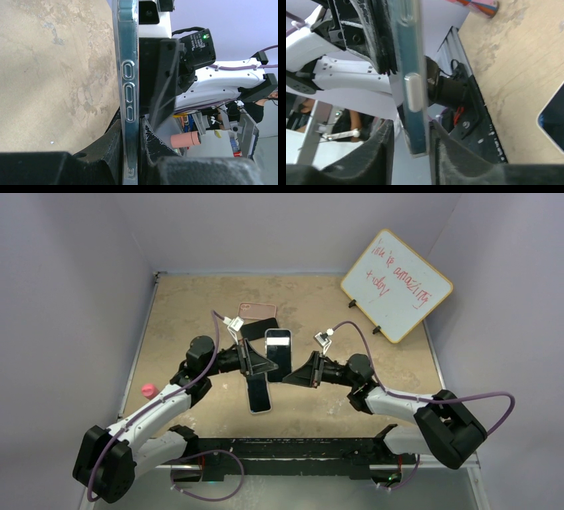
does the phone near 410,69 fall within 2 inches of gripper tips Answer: No
